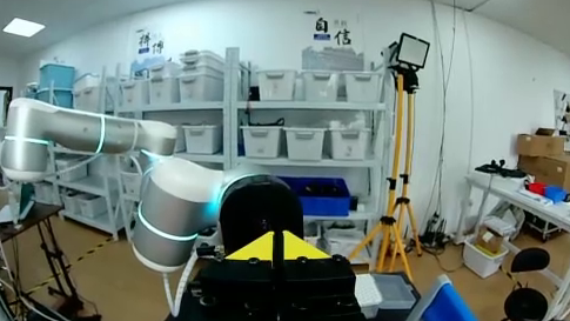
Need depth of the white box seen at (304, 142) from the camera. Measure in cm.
172.9cm
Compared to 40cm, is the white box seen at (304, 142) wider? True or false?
false
